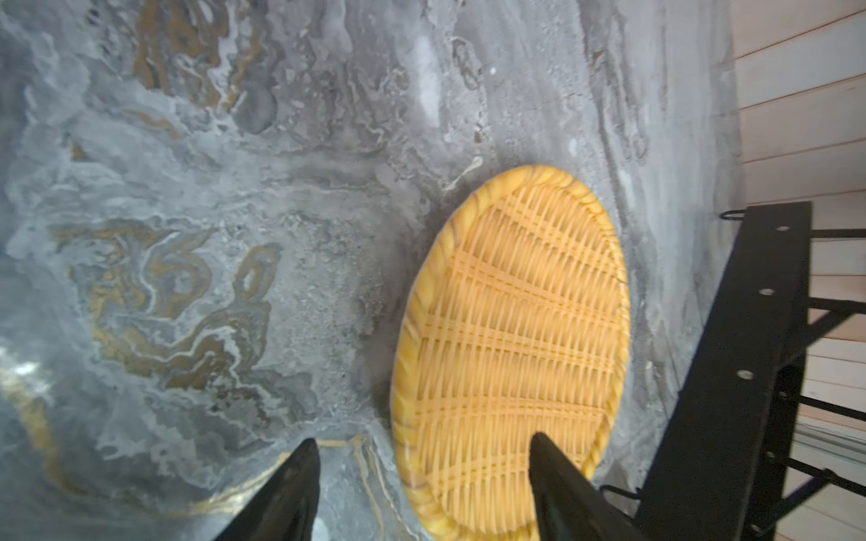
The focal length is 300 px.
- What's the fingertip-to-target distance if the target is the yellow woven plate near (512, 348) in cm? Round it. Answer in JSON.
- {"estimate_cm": 8}
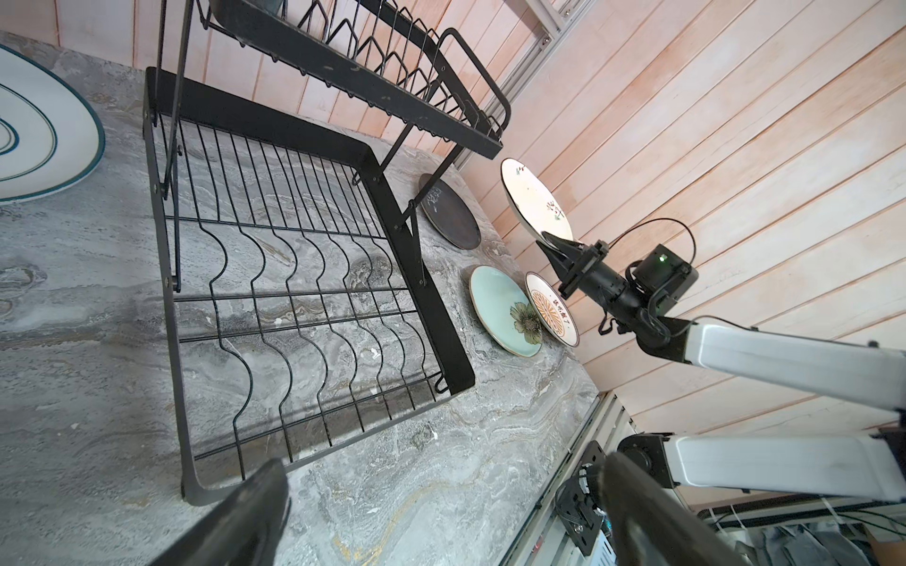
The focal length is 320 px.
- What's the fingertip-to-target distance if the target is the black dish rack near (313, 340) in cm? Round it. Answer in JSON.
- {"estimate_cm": 31}
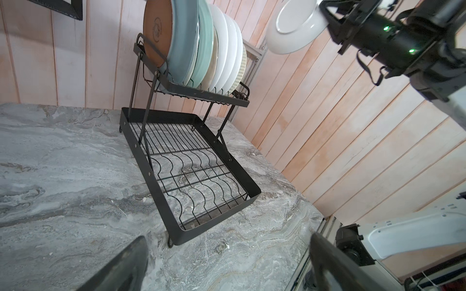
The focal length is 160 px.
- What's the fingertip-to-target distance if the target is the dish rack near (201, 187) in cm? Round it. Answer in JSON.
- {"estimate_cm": 41}
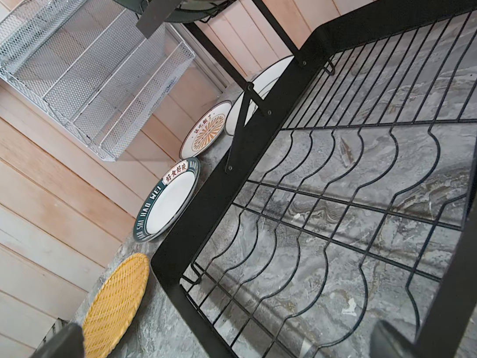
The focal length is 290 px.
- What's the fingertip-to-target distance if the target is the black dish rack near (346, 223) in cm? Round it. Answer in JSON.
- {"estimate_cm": 22}
